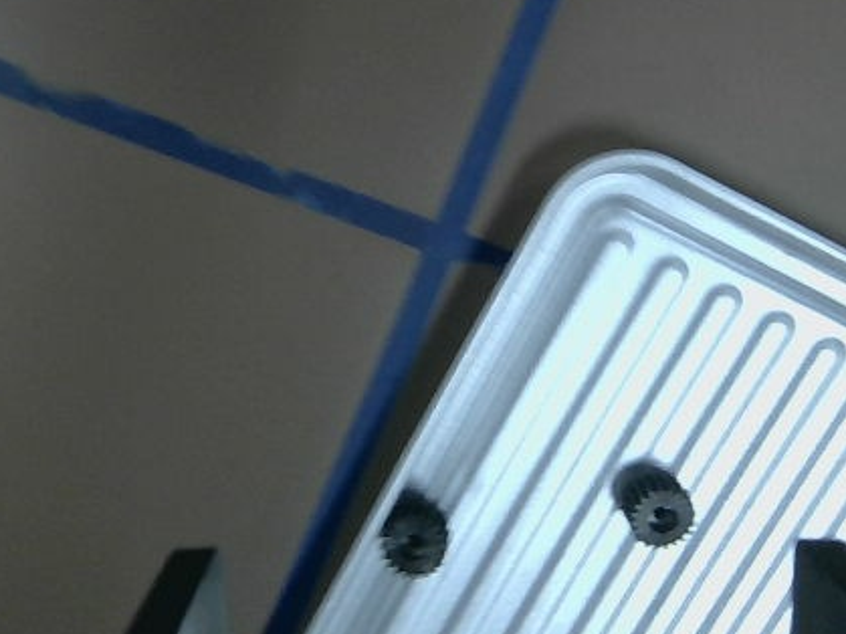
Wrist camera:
**Question:** Which direction and how far sideways to align the fingertips with the small black toothed gear near 655,501? Measure in meters. Leave out the unit. Positive means right.
**Answer:** 0.058

**Question:** how far ahead of the gripper tips is the small black toothed gear near 655,501 along its axis
Measure in meters. Leave out the unit.
**Answer:** 0.132

